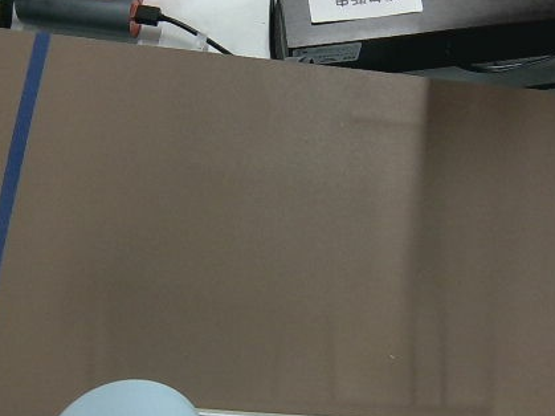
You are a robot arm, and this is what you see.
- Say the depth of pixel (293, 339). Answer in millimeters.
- 364 millimeters
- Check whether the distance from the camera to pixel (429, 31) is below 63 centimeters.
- yes
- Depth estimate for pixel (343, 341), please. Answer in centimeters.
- 36.2 centimeters
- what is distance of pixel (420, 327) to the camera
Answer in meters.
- 0.362 meters
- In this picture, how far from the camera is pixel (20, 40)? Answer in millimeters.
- 404 millimeters
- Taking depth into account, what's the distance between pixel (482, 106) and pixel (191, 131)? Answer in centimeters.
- 18.4 centimeters
